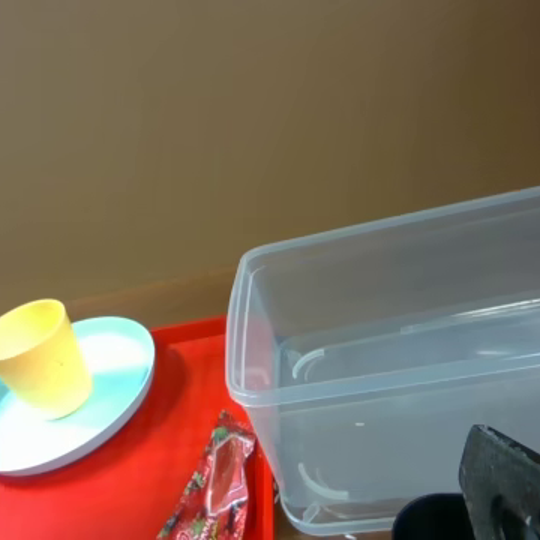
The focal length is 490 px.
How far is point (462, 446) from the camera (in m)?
0.250
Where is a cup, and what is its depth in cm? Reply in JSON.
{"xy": [35, 356], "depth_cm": 37.0}
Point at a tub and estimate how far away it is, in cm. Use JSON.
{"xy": [473, 345], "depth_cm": 37.4}
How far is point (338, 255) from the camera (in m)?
0.379
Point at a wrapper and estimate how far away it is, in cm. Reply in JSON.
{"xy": [213, 488], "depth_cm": 30.7}
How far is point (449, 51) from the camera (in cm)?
51.5
